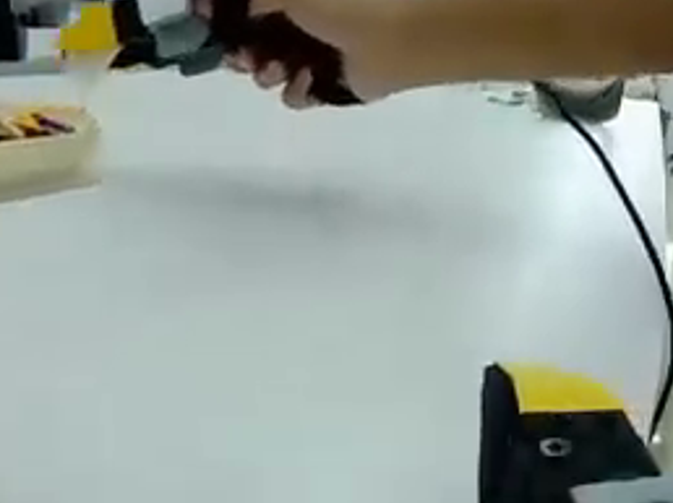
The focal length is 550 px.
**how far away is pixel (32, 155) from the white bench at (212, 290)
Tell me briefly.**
Straight-line distance, the white bench at (212, 290) to pixel (32, 155): 6.5 in.

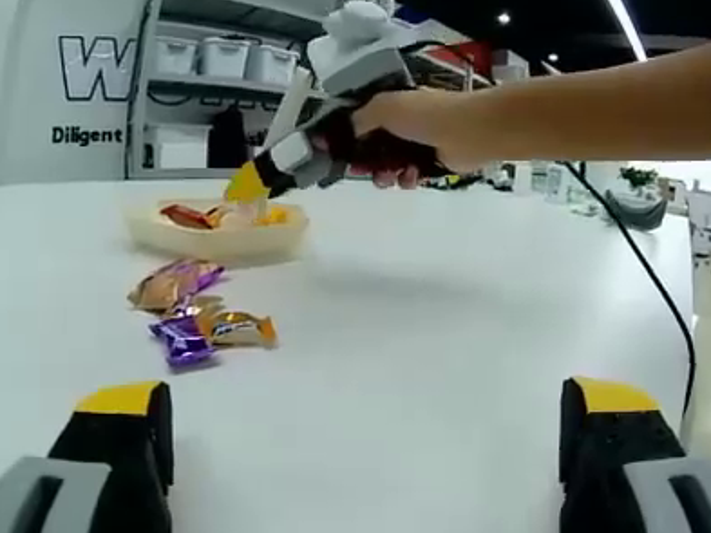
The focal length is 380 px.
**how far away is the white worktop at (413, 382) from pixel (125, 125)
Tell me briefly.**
Straight-line distance, pixel (125, 125) to the white worktop at (413, 382): 111.1 in.

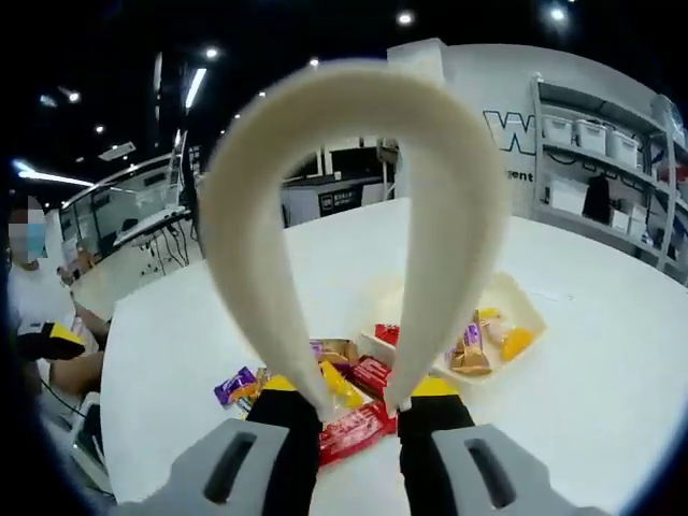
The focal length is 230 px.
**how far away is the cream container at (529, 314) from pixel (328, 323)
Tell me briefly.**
Straight-line distance, pixel (328, 323) to the cream container at (529, 314): 9.4 in.

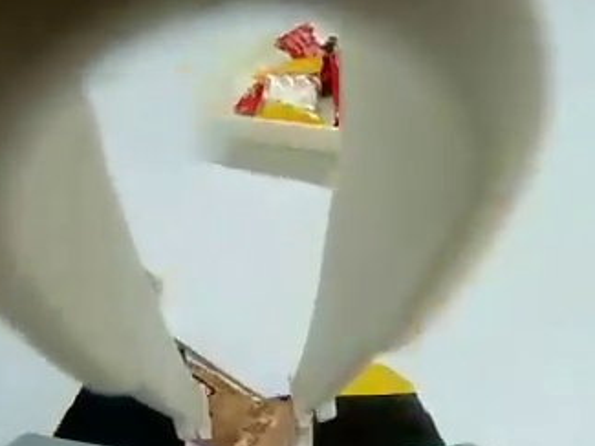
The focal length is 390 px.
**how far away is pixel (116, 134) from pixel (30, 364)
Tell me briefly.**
Straight-line distance, pixel (30, 364) to pixel (116, 134): 8.5 in.

